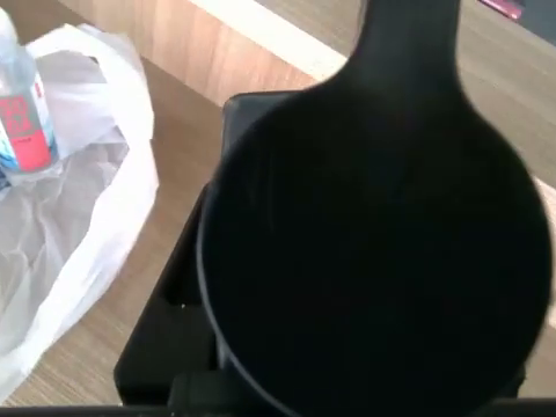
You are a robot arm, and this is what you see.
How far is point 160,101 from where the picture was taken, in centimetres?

50.7

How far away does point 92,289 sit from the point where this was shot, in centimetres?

30.4

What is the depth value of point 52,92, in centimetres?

36.7

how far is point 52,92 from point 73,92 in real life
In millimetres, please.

20

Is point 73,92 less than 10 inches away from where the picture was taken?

No.

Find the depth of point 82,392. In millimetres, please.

327

